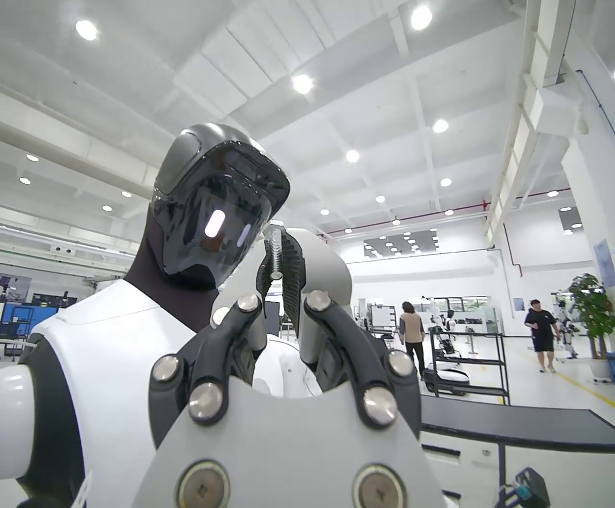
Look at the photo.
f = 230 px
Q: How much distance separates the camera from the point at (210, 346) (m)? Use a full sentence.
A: The point at (210, 346) has a depth from the camera of 0.071 m.
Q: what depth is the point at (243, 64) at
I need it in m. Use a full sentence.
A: In this image, the depth of the point at (243, 64) is roughly 3.137 m.
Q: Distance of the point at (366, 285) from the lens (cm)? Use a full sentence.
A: The point at (366, 285) sits 710.6 cm from the camera.
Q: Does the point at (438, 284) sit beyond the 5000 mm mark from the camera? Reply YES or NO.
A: YES
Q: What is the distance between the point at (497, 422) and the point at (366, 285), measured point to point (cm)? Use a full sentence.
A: Measured in 3D, the distance from the point at (497, 422) to the point at (366, 285) is 662.1 cm.
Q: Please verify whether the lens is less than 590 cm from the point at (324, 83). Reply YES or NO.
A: YES
